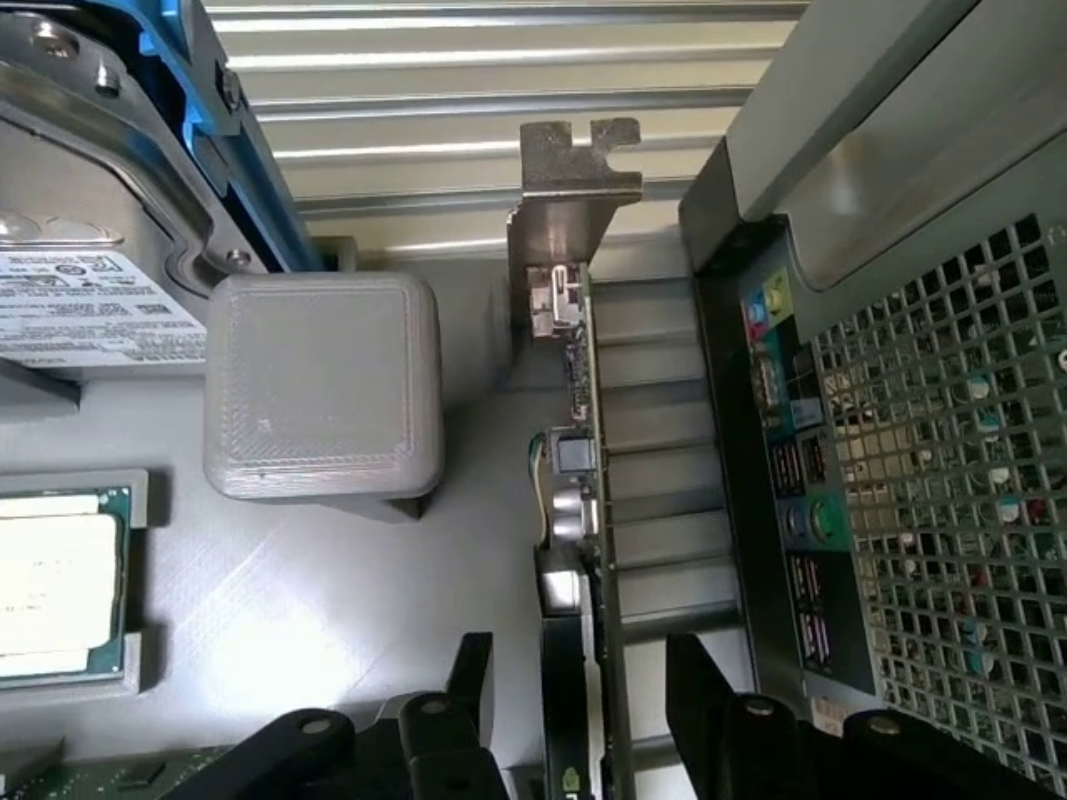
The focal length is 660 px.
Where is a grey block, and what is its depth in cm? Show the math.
Location: (325, 384)
Opposite edges: (205, 385), (440, 385)
Size in the image = 440 - 205 = 235 px
Actual size ≈ 2.8 cm
Depth = focal length × actual size / size in the image = 660 × 2.8 / 235 = 7.9 cm
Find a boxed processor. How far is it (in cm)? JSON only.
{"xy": [59, 575], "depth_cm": 18.6}
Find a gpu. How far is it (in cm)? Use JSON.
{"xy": [582, 357], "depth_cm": 14.4}
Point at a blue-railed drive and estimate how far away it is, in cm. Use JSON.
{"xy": [99, 219], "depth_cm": 11.0}
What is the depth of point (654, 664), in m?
0.218
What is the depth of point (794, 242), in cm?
19.1
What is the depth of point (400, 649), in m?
0.206
